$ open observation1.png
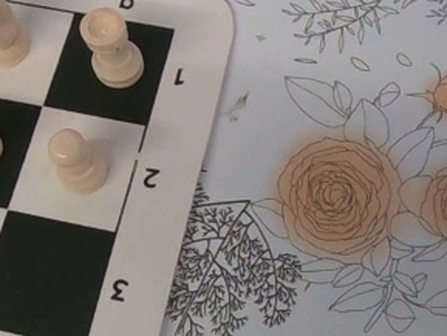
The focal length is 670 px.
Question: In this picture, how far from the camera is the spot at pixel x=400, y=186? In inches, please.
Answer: Depth: 8.6 inches.

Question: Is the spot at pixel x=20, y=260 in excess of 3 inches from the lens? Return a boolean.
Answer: True

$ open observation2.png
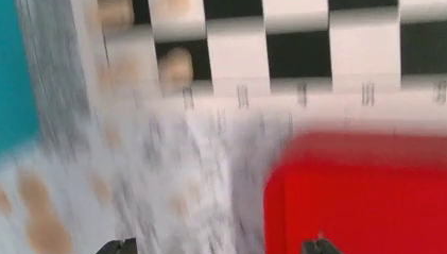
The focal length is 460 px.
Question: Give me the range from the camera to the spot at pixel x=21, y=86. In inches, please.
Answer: 13.0 inches, roughly.

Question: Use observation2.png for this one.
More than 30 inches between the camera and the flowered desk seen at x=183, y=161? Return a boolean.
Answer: False

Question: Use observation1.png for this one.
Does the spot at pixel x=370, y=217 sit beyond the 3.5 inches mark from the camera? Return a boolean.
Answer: True

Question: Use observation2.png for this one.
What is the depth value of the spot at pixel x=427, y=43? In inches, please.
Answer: It's 9.7 inches away.

